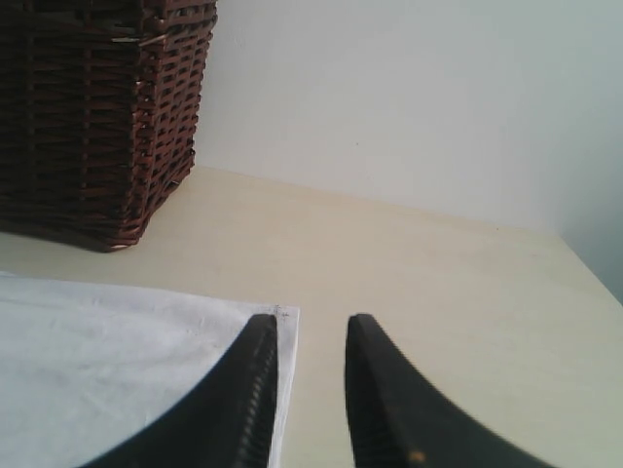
1. How far off is the spot at x=510, y=241 from the spot at x=66, y=261? Answer in inches.
21.8 in
2. So how far away from us is the spot at x=299, y=340 in this picture? Answer in inches.
15.7 in
3. Please verify whether the lens is less than 8.7 in from the spot at x=520, y=370. Reply YES or NO.
NO
4. Estimate how far from the lens the spot at x=272, y=313 is. Answer in inches.
16.6 in
